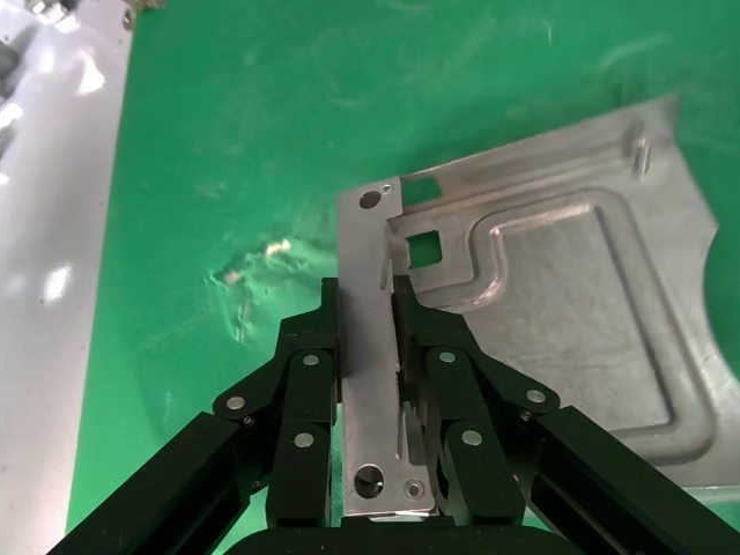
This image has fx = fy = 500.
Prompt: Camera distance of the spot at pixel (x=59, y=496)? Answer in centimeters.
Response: Around 35.3 centimeters.

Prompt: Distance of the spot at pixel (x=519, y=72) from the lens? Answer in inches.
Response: Estimated at 8.5 inches.

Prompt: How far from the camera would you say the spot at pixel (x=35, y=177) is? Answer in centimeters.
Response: Roughly 47.6 centimeters from the viewpoint.

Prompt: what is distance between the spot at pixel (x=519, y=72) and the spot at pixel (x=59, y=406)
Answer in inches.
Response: 15.7 inches

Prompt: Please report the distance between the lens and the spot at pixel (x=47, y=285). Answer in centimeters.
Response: Approximately 42.5 centimeters.

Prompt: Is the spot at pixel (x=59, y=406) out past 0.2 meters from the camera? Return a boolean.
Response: True

